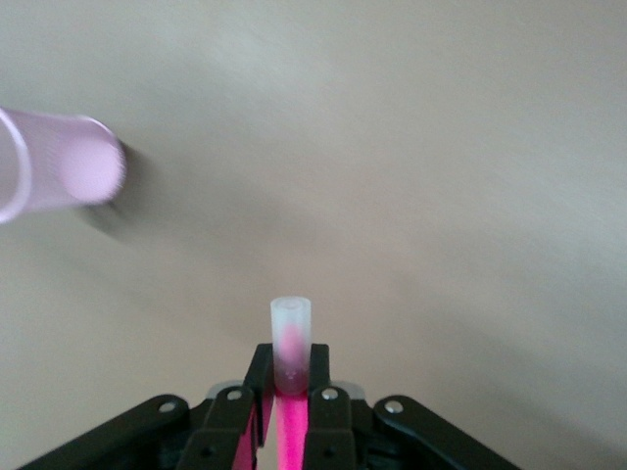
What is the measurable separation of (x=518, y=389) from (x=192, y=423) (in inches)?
11.46

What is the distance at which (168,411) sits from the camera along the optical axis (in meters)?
0.11

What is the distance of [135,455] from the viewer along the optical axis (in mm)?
98

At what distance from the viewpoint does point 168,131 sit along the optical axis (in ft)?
1.11

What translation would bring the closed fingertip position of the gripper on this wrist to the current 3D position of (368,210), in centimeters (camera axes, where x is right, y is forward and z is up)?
(5.3, 14.6, 8.6)

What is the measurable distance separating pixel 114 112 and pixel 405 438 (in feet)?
1.21

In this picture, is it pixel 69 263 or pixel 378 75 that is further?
pixel 69 263

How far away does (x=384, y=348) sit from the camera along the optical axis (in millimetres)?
330

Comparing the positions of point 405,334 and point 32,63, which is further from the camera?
point 32,63

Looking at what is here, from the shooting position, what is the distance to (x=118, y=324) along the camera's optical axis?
39.6cm

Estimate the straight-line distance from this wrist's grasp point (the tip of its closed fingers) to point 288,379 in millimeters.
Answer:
21

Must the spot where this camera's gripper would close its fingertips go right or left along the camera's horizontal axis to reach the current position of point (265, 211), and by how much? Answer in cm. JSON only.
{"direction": "left", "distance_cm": 3.3}

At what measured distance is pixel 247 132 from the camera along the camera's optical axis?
32.2cm

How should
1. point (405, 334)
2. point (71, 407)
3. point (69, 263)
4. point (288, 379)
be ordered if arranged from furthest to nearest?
point (71, 407) → point (69, 263) → point (405, 334) → point (288, 379)

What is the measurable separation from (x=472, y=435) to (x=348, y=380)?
0.379 feet

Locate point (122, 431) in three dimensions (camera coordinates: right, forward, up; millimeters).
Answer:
(-51, 99, -50)

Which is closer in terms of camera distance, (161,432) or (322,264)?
(161,432)

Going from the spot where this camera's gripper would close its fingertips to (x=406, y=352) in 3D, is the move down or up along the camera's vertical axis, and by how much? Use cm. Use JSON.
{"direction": "down", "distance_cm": 3.6}

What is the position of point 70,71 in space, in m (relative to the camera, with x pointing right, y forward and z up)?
(-0.230, 0.351, 0.156)

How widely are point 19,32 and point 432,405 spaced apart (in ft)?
1.68

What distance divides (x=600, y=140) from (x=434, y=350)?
198 millimetres

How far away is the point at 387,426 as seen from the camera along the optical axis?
0.10 metres

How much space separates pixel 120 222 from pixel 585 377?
1.401 feet

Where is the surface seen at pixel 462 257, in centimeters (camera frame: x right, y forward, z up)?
(11.6, 29.9, -1.4)

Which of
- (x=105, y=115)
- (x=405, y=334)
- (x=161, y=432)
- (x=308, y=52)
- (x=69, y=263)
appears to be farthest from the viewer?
(x=69, y=263)

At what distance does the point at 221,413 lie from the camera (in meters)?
0.11

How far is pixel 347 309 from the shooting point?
0.33 metres
